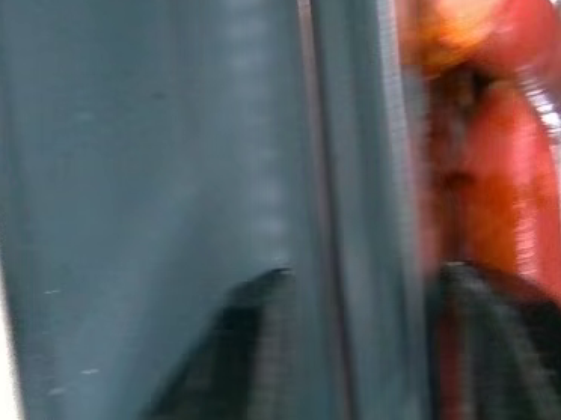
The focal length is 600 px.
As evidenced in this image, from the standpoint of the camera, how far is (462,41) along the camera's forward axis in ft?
0.291

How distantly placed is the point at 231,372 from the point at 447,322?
0.131 feet

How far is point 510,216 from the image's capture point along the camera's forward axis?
9.6 centimetres

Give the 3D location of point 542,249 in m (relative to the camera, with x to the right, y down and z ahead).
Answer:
(0.043, 0.006, 0.094)

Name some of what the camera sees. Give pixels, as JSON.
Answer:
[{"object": "sausage tray", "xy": [367, 173]}]

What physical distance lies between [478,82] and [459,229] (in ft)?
0.083

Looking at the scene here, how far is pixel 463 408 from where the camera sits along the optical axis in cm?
9.3

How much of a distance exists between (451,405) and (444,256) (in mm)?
24

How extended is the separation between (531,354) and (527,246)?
0.031m

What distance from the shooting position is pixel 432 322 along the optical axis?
0.092 m

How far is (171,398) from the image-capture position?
69mm

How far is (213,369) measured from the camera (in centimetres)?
7.2

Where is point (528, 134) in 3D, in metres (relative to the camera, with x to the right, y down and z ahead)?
(0.043, -0.013, 0.101)

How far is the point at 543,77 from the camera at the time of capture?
0.335 feet

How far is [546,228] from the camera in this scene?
96mm
